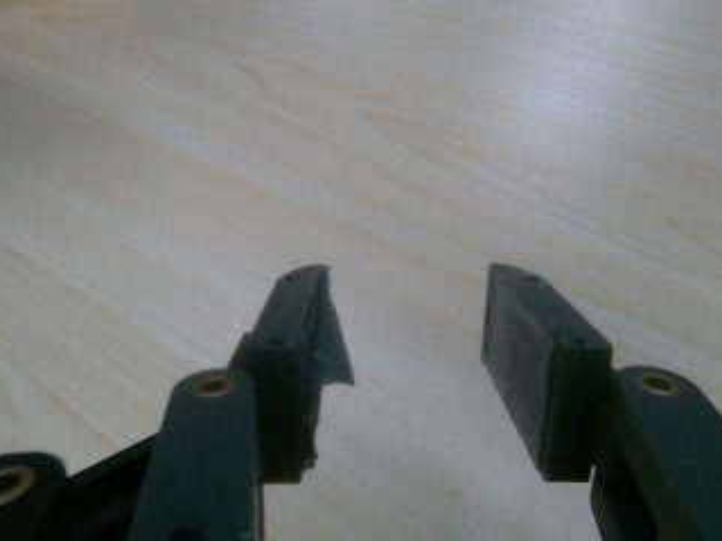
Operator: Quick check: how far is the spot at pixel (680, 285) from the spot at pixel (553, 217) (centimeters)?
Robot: Around 5.4 centimeters.
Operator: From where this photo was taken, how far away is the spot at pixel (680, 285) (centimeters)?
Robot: Around 18.8 centimeters.
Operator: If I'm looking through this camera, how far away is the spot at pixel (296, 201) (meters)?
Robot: Around 0.222 meters.
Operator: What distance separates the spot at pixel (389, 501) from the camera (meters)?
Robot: Around 0.153 meters.
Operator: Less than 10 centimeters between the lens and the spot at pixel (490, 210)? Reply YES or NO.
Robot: NO.
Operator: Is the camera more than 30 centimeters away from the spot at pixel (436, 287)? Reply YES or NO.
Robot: NO.
